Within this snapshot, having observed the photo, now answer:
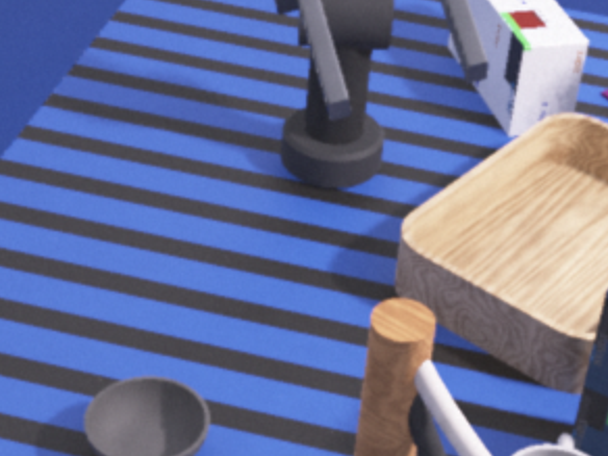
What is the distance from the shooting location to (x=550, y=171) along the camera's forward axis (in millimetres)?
1266

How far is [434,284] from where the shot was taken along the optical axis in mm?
1084

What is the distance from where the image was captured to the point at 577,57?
4.186 feet

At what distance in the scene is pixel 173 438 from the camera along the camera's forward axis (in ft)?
3.232

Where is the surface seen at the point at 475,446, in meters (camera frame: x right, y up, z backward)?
(0.078, -0.099, -0.665)

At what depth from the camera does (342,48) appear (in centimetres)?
116.2

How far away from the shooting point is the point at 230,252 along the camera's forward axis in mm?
1152

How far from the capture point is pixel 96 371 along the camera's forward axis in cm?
103.7

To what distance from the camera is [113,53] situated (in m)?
1.379

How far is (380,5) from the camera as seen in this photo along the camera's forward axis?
3.729ft
